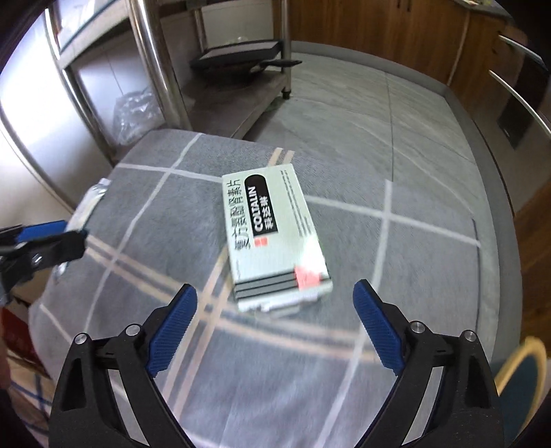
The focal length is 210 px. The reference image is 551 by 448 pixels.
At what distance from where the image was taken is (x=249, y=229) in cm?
16.8

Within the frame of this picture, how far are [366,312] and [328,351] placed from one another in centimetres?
7.1

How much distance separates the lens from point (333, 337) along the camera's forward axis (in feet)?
0.465

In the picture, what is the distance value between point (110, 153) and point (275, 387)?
65.9 cm

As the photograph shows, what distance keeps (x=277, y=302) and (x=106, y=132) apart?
2.070ft

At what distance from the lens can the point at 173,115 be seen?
25.4 cm

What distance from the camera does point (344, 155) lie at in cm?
55.2

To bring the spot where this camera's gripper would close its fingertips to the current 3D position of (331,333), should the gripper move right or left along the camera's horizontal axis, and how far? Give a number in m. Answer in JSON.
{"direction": "right", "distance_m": 0.041}

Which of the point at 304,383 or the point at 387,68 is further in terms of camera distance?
the point at 387,68

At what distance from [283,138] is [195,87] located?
1.281 feet

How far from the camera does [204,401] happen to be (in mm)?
116

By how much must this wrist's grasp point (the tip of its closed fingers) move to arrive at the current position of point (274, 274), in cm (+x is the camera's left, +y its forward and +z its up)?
(0.2, 2.1, 0.3)

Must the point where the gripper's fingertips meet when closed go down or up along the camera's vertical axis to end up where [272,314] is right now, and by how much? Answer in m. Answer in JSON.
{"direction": "down", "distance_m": 0.031}

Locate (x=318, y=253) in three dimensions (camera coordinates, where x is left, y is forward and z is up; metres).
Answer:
(-0.031, 0.155, -0.019)

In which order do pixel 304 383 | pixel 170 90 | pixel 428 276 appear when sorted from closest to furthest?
pixel 304 383 → pixel 428 276 → pixel 170 90

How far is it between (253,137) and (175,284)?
0.538 meters

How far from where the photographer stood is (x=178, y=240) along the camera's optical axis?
186mm

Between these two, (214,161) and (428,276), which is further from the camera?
(214,161)

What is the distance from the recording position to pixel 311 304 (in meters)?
0.156

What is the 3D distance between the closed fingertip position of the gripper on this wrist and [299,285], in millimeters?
22

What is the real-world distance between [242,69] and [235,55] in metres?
0.059

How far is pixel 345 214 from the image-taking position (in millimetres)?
193

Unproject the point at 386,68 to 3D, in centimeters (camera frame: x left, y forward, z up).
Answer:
(-70.6, 93.8, 102.1)

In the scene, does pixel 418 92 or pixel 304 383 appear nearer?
pixel 304 383

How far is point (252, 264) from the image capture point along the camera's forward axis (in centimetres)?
15.4

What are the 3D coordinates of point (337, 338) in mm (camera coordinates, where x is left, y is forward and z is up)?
(-46, 141, -85)

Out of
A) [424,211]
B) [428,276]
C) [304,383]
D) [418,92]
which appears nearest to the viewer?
[304,383]
